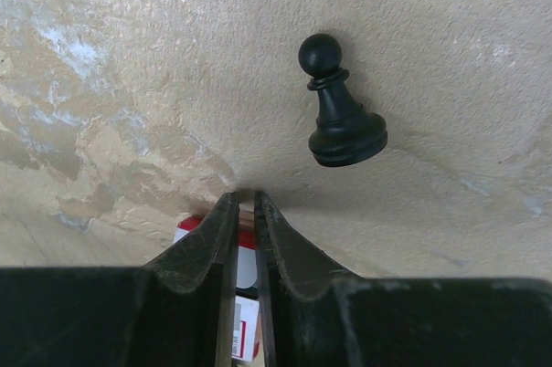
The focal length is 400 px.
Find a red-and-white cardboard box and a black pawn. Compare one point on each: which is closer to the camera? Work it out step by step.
Red-and-white cardboard box: pixel (248, 307), depth ≈ 17.7 cm
Black pawn: pixel (347, 139), depth ≈ 10.0 cm
Compare the depths: 10.0 < 17.7
Closer to the camera: black pawn
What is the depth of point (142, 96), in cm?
13.3
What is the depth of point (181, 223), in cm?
16.4
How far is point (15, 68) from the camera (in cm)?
14.2
